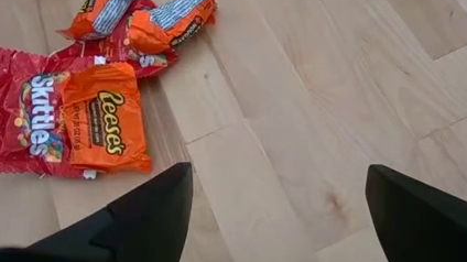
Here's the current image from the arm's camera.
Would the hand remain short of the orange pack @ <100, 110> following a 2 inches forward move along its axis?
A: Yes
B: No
A: Yes
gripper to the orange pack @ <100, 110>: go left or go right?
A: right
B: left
B: left
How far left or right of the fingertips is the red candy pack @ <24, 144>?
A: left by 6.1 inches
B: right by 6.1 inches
A: left by 6.1 inches
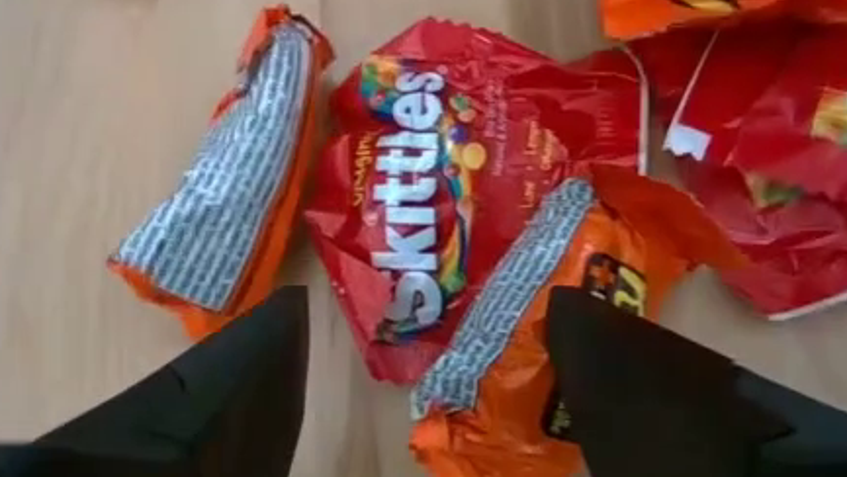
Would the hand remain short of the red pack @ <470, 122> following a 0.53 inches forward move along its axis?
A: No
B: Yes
B: Yes
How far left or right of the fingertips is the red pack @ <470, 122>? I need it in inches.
right by 0.3 inches
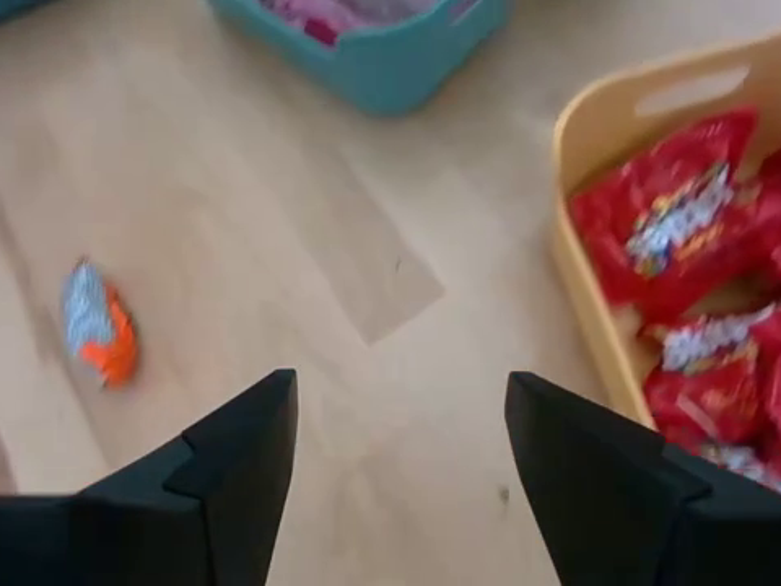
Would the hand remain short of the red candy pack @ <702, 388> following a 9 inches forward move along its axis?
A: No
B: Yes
A: No
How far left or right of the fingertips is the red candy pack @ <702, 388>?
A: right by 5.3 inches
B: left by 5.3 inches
A: right by 5.3 inches
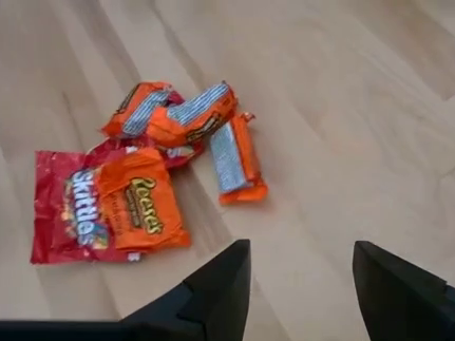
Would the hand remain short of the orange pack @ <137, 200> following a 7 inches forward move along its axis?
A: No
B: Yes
A: No
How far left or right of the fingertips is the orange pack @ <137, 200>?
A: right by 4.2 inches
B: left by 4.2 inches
B: left by 4.2 inches
